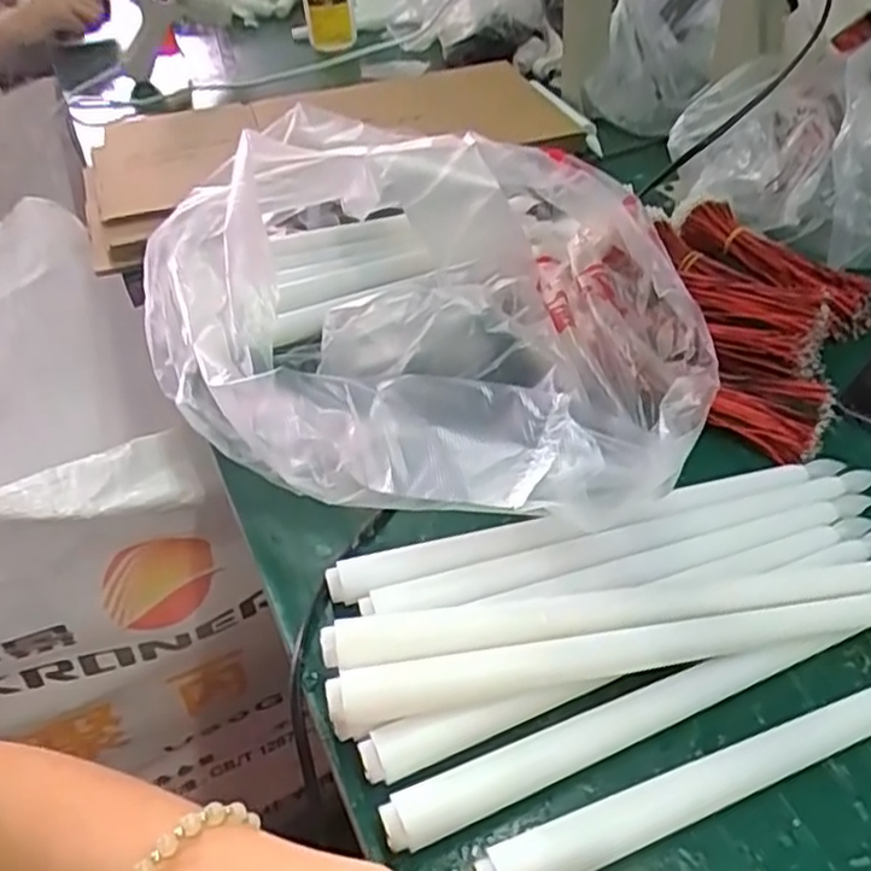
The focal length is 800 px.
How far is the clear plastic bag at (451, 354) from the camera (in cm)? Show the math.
Opposite edges: (143, 275), (717, 372)
Actual size ≈ 31.4 cm
Size in the image = √((717 - 143)² + (372 - 275)²) = 582 px
Depth = focal length × actual size / size in the image = 800 × 31.4 / 582 = 43.2 cm
